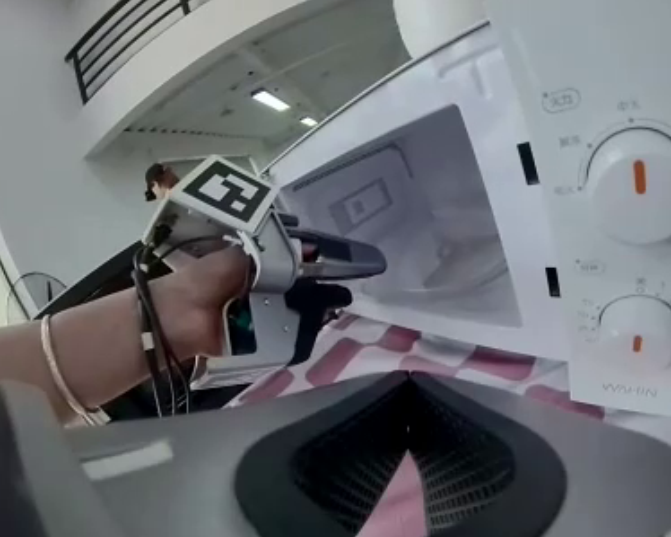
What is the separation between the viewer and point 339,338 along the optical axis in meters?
0.406

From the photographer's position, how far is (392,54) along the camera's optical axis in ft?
10.091

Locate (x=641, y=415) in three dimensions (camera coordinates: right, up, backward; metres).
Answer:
(0.197, -0.112, -0.098)

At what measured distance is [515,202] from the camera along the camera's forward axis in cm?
12.5

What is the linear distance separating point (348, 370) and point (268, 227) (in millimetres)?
217

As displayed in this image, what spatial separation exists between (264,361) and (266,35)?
291.9 centimetres

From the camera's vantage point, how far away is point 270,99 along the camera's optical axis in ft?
11.292

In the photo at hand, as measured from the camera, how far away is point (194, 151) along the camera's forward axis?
12.355 feet

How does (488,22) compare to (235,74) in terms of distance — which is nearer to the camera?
(488,22)

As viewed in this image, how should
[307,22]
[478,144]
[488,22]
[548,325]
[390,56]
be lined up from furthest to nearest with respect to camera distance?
[390,56]
[307,22]
[548,325]
[478,144]
[488,22]

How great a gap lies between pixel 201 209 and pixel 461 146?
0.383 metres

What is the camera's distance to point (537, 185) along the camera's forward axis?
0.110 metres

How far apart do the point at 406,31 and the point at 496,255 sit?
27.0 cm

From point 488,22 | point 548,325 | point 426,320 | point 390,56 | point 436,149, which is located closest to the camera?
point 488,22

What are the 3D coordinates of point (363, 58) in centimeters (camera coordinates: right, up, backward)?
(21.3, 276.8, -303.5)

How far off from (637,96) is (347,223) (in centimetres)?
41.7

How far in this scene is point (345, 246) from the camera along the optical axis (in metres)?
0.238

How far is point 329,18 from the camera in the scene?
81.21 inches

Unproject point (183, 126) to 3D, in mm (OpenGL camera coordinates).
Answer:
(-2081, 1771, -3285)

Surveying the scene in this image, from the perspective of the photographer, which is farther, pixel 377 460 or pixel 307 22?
pixel 307 22

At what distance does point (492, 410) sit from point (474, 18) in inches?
9.77

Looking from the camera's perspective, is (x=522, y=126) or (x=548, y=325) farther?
(x=548, y=325)

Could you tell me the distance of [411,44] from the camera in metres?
0.186
